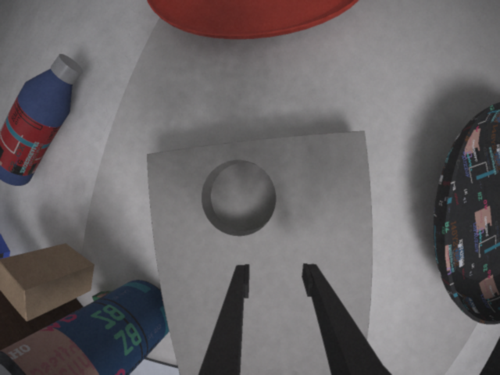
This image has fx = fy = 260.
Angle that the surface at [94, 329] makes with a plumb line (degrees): 0
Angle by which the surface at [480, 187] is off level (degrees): 0
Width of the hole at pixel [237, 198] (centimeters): 4.4
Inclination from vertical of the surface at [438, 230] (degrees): 8
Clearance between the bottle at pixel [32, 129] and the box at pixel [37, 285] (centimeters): 7.5
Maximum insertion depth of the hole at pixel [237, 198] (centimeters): 1.8
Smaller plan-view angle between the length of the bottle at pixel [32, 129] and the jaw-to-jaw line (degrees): 43
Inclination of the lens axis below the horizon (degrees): 80
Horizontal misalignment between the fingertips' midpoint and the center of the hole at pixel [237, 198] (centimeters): 3.9
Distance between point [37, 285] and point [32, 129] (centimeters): 13.0
